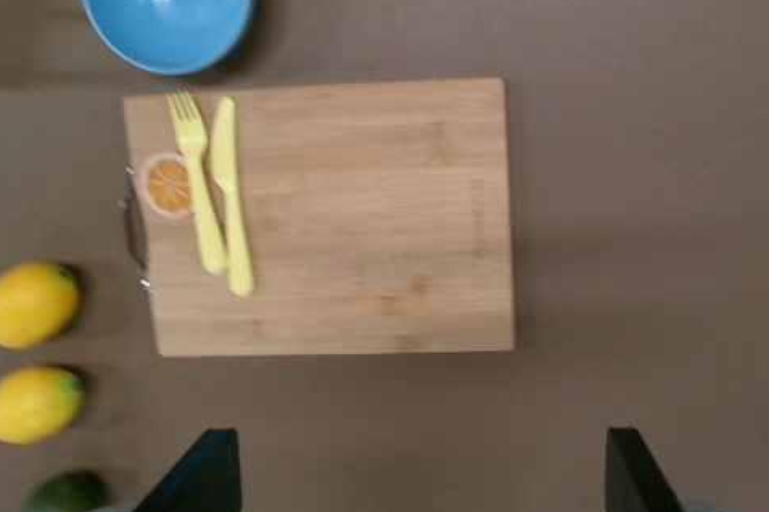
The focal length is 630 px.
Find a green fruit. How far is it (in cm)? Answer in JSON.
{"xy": [66, 496], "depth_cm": 57.4}
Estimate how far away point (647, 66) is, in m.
0.519
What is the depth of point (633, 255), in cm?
54.6
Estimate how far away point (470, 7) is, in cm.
51.8
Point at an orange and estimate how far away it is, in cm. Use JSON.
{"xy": [163, 184], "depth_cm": 54.2}
